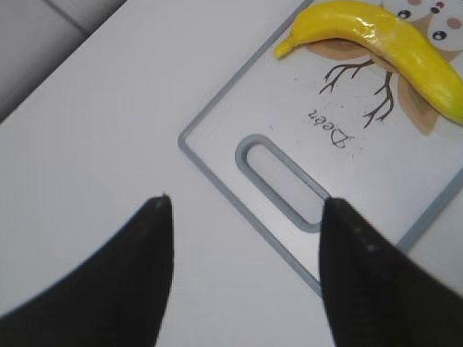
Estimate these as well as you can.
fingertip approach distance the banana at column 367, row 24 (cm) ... 31
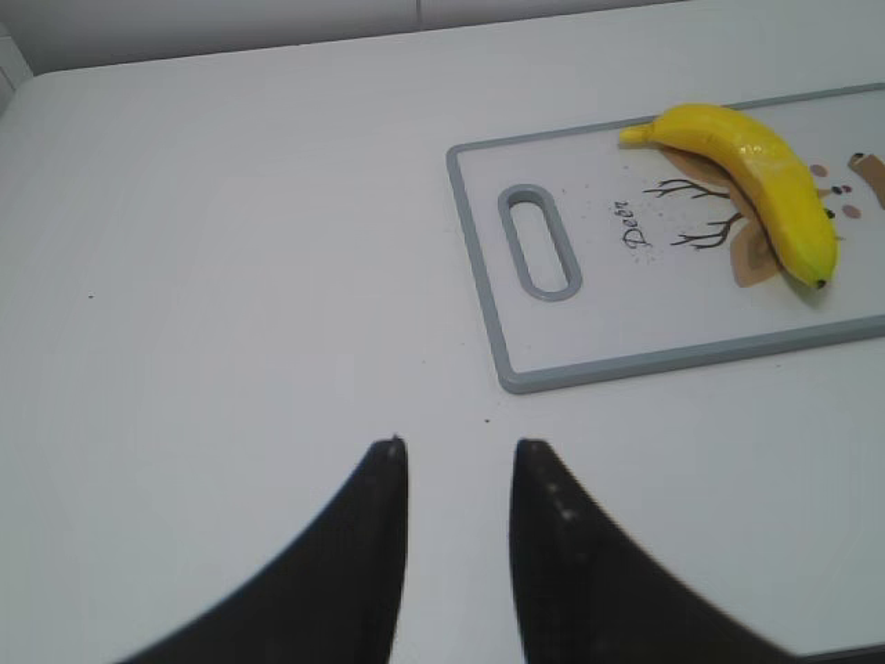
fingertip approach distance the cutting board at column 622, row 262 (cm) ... 33
